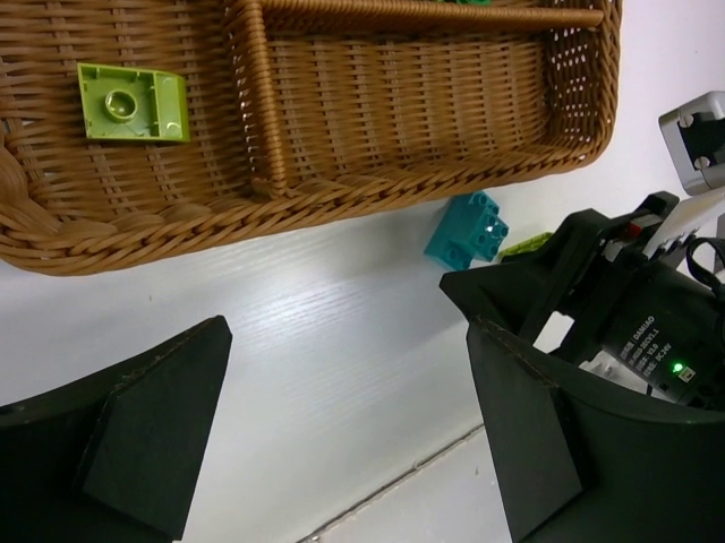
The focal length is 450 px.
Question: With pixel columns counted from the left edge, is the small green plastic brick @ (129,102)'s column minus the centre column positive or negative?
Answer: Negative

Question: If I poke the small green plastic brick @ (129,102) on its right side, will it slide toward the centre of the photo?
Answer: No

